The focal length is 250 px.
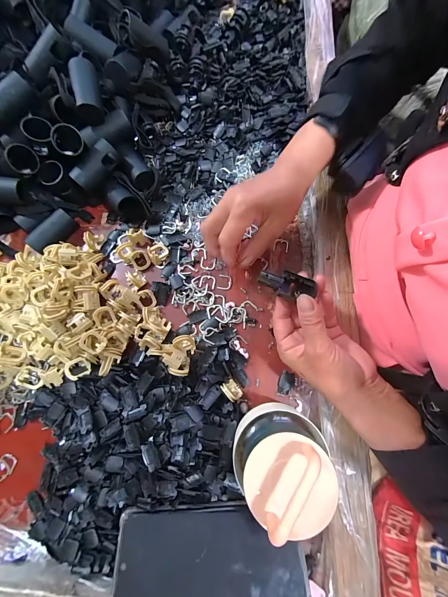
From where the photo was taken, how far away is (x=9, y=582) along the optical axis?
22.6cm

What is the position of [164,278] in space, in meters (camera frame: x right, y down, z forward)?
(-0.076, -0.026, 0.324)

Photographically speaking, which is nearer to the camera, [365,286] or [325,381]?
[325,381]

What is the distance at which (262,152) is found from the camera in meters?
0.35

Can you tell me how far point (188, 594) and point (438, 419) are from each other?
0.25 m

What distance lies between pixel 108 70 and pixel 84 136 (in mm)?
85

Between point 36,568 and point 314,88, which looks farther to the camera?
point 314,88

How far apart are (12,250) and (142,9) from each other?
41.8 cm

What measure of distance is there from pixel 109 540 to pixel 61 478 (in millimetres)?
74

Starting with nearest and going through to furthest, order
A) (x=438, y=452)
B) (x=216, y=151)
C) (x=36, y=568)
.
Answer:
(x=438, y=452) < (x=36, y=568) < (x=216, y=151)

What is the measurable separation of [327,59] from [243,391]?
0.48 metres

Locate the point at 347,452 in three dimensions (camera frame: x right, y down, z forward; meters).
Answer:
(0.120, 0.149, 0.248)

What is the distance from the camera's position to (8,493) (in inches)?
10.64

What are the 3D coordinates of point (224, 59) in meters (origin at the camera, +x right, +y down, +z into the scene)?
(0.001, -0.347, 0.370)

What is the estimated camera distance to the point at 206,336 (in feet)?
0.97

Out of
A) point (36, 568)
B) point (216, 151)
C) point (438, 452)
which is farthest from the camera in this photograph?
point (216, 151)

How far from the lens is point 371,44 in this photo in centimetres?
22.7

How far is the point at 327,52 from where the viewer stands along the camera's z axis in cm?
37.8

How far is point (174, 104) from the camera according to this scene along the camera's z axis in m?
0.36

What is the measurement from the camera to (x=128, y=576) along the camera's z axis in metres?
0.21

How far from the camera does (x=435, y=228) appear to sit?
14.9cm

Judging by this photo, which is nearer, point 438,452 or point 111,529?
point 438,452

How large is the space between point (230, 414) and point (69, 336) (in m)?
0.20
